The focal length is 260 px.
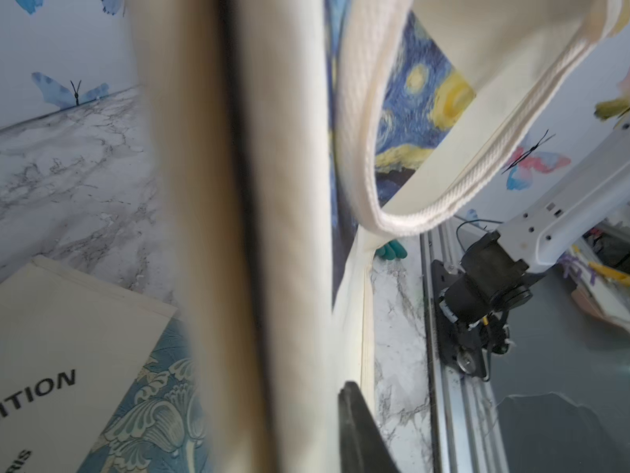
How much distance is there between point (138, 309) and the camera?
0.305 meters

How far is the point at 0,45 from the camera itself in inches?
15.79

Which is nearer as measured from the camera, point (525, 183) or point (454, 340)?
point (454, 340)

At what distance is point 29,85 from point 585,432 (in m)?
1.006

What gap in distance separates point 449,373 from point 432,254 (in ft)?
0.769

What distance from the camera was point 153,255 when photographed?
35.5 cm

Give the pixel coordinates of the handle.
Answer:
[365, 164]

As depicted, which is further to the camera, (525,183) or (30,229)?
(525,183)

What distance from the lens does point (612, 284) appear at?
27.32 inches

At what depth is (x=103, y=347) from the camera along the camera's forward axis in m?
0.269

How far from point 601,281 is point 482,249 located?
57.8cm

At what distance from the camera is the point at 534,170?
1.960 feet

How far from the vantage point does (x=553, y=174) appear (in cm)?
59.4

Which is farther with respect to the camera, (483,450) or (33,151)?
(33,151)

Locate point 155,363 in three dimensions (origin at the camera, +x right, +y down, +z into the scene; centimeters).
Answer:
(-15.6, 11.6, 25.9)

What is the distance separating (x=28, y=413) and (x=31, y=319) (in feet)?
0.289

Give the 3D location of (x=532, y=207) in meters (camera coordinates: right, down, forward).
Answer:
(0.263, -0.033, 0.320)

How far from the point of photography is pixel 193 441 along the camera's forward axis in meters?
0.228
